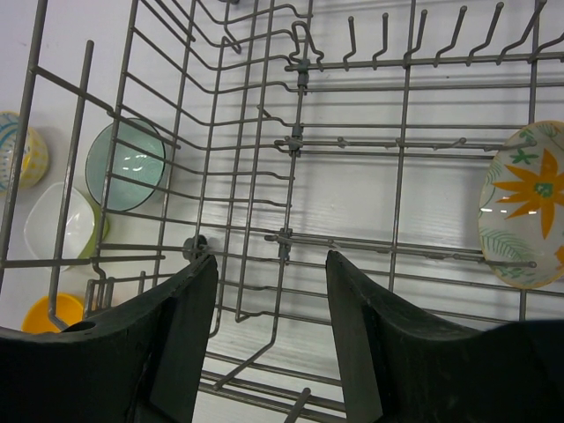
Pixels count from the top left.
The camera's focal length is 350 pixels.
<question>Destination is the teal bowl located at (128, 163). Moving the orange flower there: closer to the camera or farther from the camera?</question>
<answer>farther</answer>
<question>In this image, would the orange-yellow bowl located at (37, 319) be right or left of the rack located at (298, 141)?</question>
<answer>left</answer>
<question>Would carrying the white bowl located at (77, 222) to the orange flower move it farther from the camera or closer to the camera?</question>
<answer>closer</answer>
